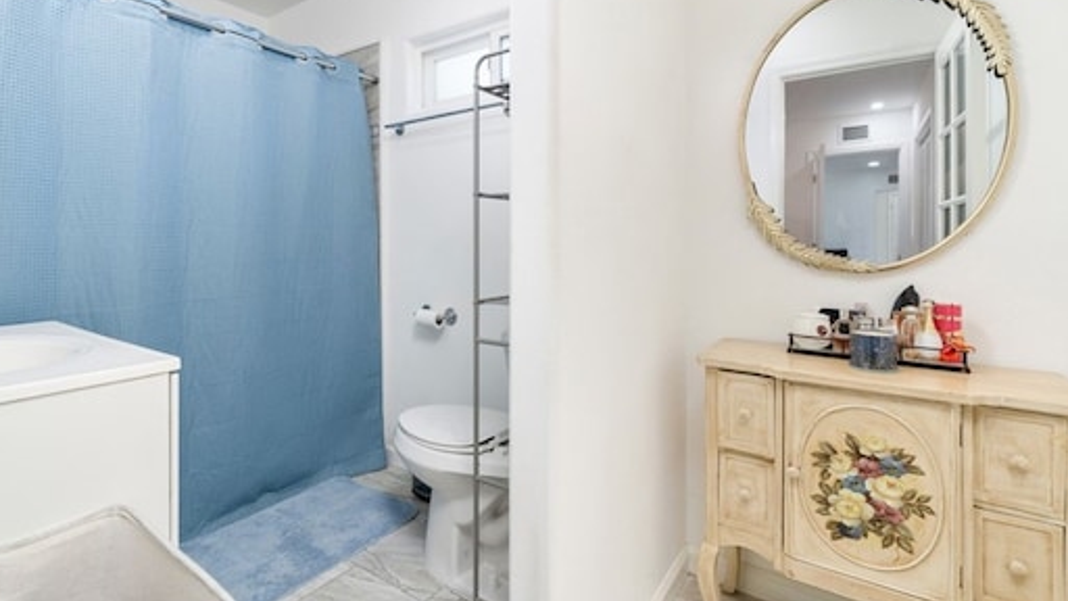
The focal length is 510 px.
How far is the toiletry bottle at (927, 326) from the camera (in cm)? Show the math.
Endpoints: (931, 301), (926, 357)
Actual span ~ 13.7 cm
Span in the image = sqrt((931 - 926)**2 + (357 - 301)**2) = 56 px
Depth = focal length * actual span / span in the image = 510 * 13.7 / 56 = 124.8 cm
